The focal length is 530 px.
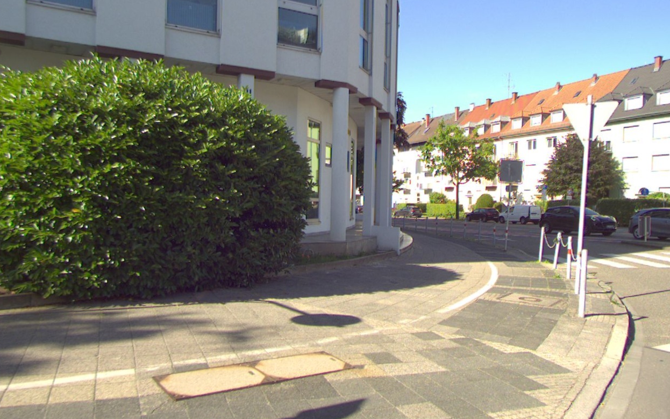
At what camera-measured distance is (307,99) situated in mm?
13722

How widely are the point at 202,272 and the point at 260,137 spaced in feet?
6.88

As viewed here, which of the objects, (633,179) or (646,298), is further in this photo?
(633,179)

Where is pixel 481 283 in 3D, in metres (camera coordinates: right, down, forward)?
(2.58, 1.26, 9.57)

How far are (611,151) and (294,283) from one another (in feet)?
185

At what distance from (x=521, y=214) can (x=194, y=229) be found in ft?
158

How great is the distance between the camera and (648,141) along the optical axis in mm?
52807

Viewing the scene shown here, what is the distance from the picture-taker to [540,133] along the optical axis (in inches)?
2571

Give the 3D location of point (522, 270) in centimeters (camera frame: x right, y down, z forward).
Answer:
(401, 127, 1165)

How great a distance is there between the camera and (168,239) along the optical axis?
727 centimetres

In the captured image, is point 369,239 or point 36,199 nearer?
point 36,199

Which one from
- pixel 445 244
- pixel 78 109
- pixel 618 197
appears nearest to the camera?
pixel 78 109

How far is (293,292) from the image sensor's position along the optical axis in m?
7.87

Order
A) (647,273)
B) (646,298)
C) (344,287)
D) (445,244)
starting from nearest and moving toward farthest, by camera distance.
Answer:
1. (344,287)
2. (646,298)
3. (647,273)
4. (445,244)

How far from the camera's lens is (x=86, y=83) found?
7241mm

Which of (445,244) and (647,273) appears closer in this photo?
(647,273)

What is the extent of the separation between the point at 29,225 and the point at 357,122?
47.4 feet

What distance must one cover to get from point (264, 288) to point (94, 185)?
9.42 ft

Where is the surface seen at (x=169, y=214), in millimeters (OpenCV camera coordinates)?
(-2162, 61, 6878)

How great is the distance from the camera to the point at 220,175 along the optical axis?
731cm

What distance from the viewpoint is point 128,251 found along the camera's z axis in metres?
6.64

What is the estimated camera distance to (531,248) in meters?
20.0

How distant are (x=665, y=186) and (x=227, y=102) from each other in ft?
179
